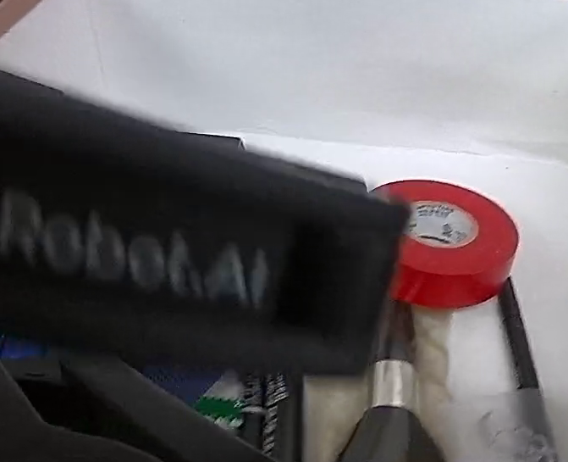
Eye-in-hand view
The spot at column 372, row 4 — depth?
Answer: 29.1 cm.
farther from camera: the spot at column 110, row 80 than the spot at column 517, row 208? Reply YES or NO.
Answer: YES.
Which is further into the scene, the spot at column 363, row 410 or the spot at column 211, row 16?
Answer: The spot at column 211, row 16.
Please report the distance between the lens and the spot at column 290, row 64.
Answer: 32.5 cm.
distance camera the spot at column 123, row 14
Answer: 32.5 cm.
